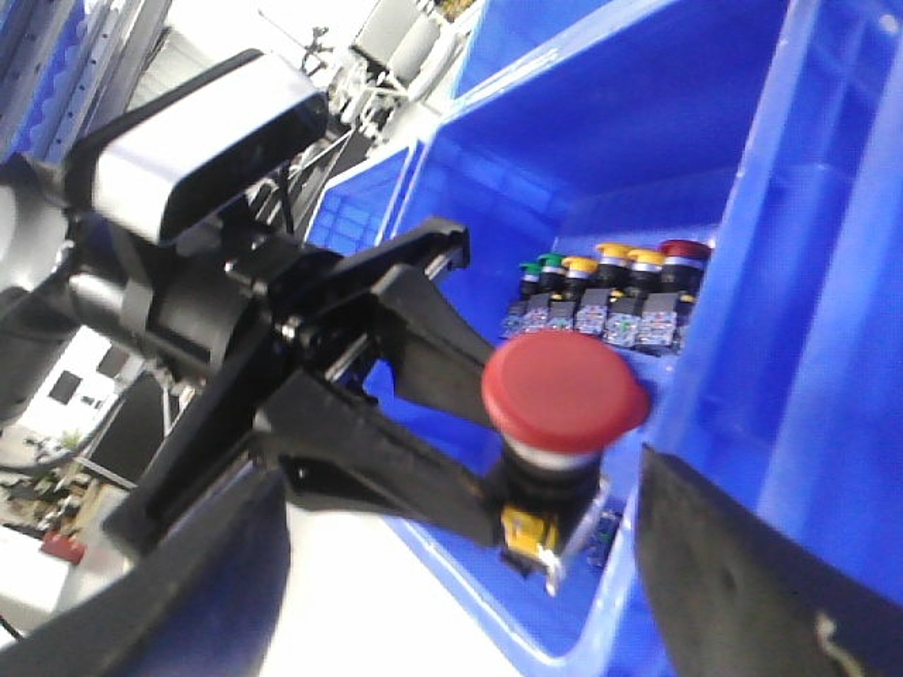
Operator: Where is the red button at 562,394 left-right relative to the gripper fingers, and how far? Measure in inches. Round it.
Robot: 1in right
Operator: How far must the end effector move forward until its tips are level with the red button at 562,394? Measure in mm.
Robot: roughly 56mm
